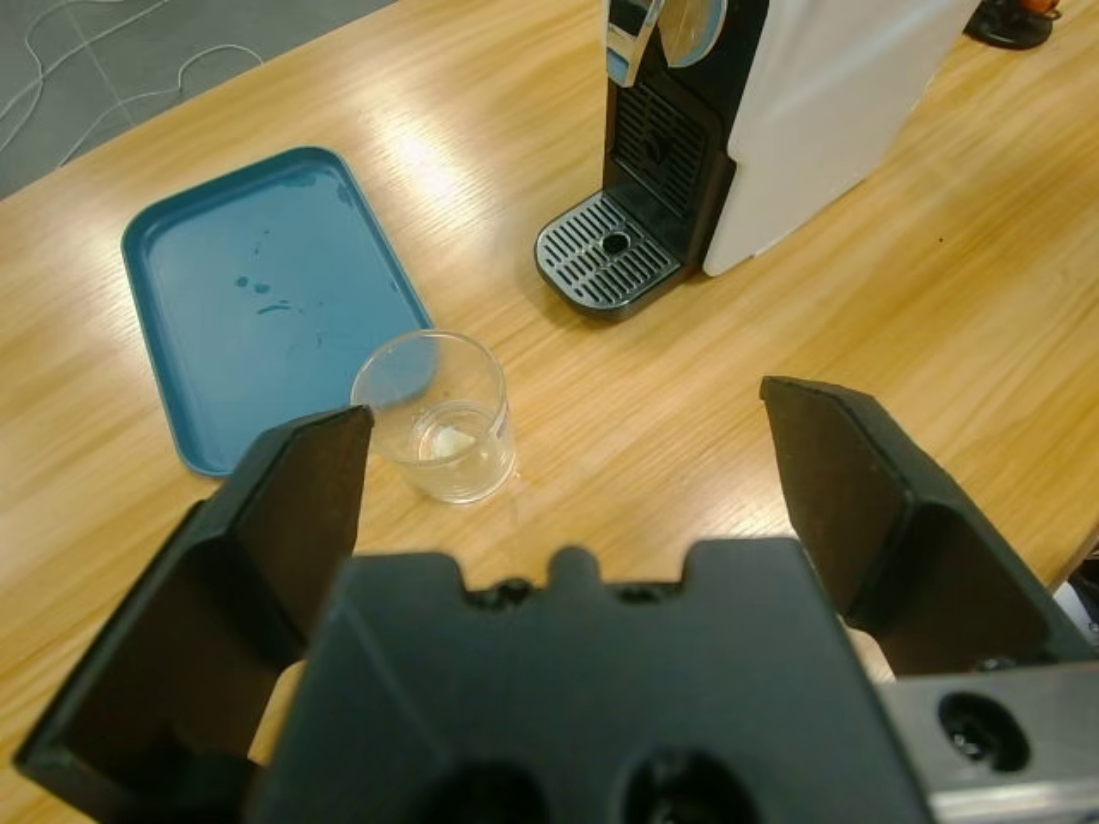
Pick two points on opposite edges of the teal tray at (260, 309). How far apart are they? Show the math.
Real span ≈ 17.5 cm
Opposite edges: (149, 361), (384, 235)
Span in pixels = sqrt((384 - 149)^2 + (361 - 235)^2) = 267 px
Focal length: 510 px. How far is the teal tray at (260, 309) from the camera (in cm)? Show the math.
Depth = focal length * real span / span in pixels = 510 * 17.5 / 267 = 33.4 cm
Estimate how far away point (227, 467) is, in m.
0.312
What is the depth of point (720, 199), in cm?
29.2
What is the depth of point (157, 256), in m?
0.369
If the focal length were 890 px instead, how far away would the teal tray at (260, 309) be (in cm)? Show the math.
Depth = focal length * real span / span in pixels = 890 * 17.5 / 267 = 58.3 cm
